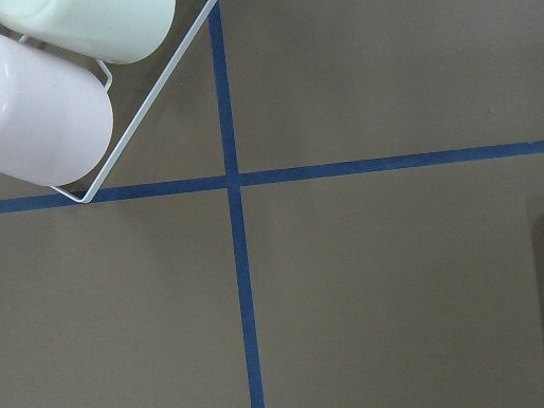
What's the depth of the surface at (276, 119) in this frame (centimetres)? roughly 38.4 cm
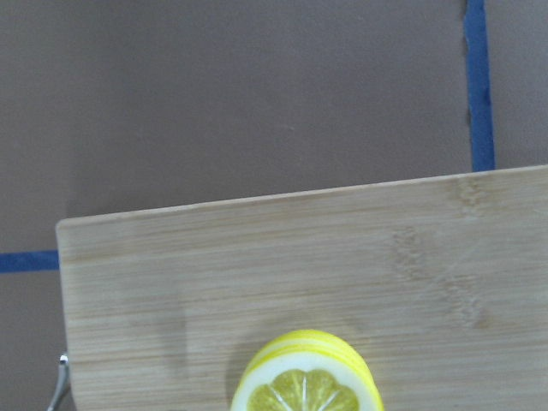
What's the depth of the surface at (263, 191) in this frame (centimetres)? roughly 19.3 cm
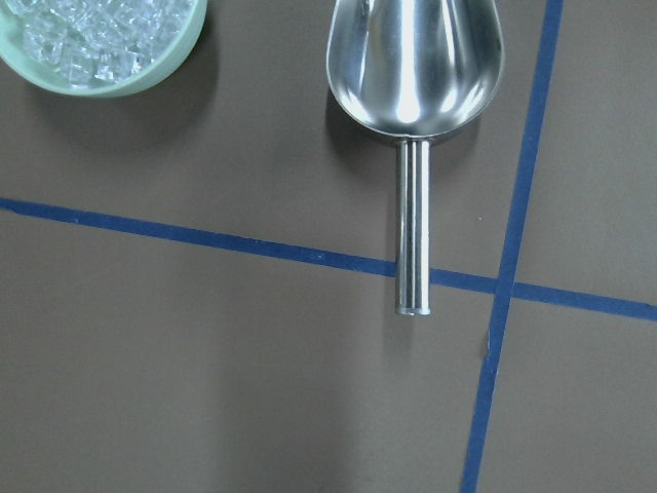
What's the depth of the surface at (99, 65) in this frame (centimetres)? roughly 28.1 cm
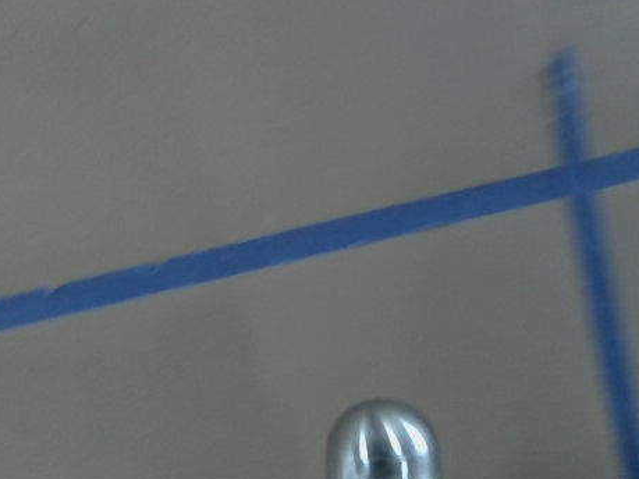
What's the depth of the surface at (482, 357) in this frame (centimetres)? roughly 20.3 cm
